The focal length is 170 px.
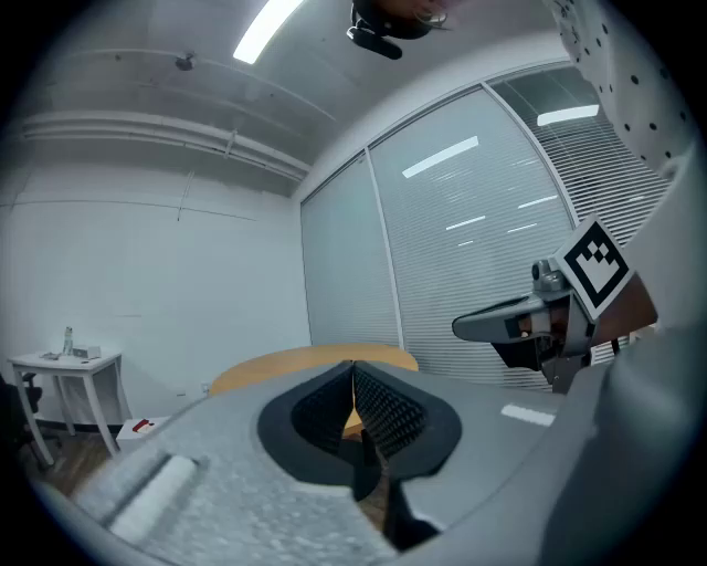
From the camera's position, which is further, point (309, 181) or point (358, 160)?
point (309, 181)

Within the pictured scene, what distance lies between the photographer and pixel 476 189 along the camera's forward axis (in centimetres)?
76.2

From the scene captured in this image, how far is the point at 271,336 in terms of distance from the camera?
1738mm

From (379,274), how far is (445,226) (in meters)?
0.558

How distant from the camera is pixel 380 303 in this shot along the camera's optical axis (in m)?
1.198

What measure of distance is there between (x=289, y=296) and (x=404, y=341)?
4.864 feet

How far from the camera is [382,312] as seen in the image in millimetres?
1183

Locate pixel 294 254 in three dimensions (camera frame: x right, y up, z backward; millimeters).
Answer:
(-768, 346, -2161)

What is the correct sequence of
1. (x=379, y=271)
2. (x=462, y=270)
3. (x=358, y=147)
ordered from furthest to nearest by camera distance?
(x=358, y=147)
(x=379, y=271)
(x=462, y=270)

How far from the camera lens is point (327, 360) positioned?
2.857 feet

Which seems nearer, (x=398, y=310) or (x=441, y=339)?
(x=441, y=339)

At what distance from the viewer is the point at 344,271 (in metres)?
1.461

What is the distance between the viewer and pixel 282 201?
2.185 meters

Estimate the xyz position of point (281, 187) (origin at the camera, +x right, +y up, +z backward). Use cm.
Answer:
(-106.0, 140.5, -221.3)

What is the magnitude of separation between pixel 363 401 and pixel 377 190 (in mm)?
1401

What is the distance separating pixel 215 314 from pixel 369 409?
1.899 meters

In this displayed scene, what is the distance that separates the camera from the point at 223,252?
1.532 metres

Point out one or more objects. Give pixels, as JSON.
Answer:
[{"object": "white side table", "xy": [66, 370]}]
